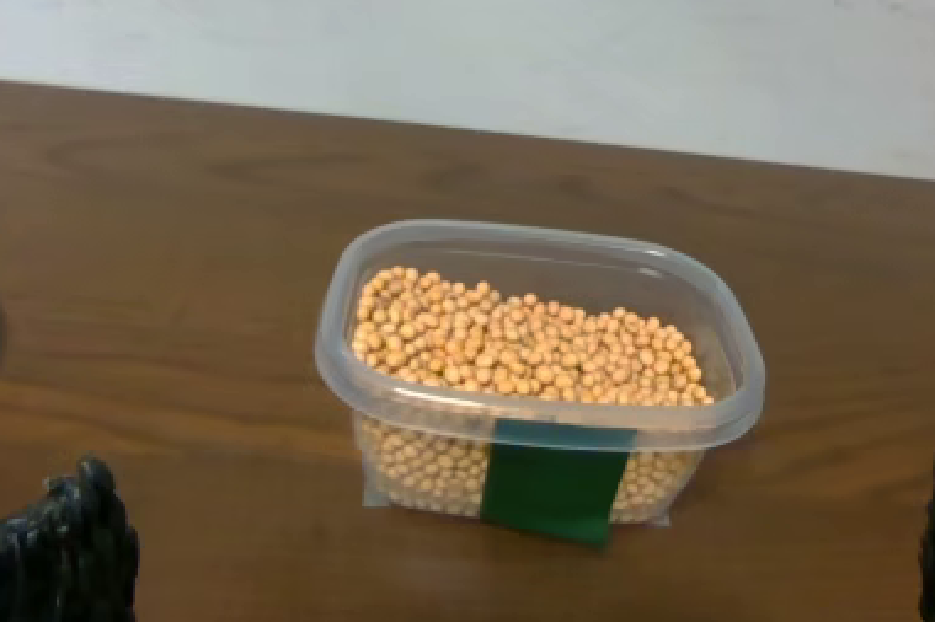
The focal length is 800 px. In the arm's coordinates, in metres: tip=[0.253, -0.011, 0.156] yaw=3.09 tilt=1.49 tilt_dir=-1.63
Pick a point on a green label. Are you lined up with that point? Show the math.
Green label: pixel (549, 492)
Going straight down, the gripper lands: below the picture
Error right in the picture ≈ 0.027 m
Error up in the picture ≈ 0.137 m
Picture right, in the arm's axes = (cos(yaw), sin(yaw)) = (cos(3.09), sin(3.09)) = (-0.999, 0.052)
Picture up, in the arm's axes = (-sin(yaw), cos(yaw)) = (-0.052, -0.999)
Move = error right · picture right + error up · picture up = 0.027 · (-0.999, 0.052) + 0.137 · (-0.052, -0.999) = (-0.034, -0.135) m
New position = tip + move = (0.253, -0.011) + (-0.034, -0.135) = (0.219, -0.146) m
Distance to move = √((-0.034)² + (-0.135)²) = 0.139 m
Lined up (within 0.02 m)? 0.139 ≥ 0.02, so no
